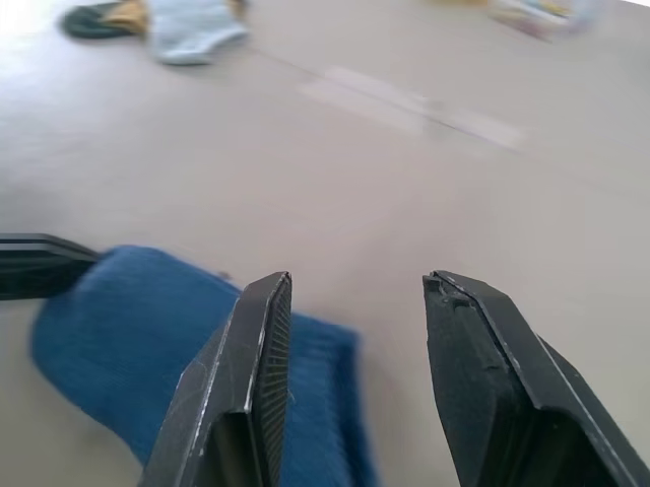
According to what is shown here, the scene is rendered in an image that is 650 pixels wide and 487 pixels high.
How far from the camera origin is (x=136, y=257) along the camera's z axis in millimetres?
204

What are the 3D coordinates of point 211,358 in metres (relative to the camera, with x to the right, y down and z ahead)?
(-0.018, 0.019, 0.066)

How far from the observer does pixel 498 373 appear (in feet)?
0.20

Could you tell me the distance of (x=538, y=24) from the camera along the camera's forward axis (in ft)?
1.47

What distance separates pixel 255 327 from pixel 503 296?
0.155 feet

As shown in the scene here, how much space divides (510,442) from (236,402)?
1.65 inches

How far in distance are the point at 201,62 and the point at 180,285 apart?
0.26 meters

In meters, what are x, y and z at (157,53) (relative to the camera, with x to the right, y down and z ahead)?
(-0.147, -0.175, 0.360)

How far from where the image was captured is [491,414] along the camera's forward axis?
2.40 inches

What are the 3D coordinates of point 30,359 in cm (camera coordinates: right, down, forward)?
(-13.0, 5.2, 17.8)

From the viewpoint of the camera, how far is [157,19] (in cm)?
38.5

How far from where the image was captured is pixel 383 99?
0.34 m

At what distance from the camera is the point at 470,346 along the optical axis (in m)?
0.07

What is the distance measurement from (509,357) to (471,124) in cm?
30.4

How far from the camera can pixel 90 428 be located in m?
0.16

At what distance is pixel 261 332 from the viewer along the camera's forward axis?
0.07 meters

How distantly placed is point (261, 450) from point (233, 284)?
0.498 ft
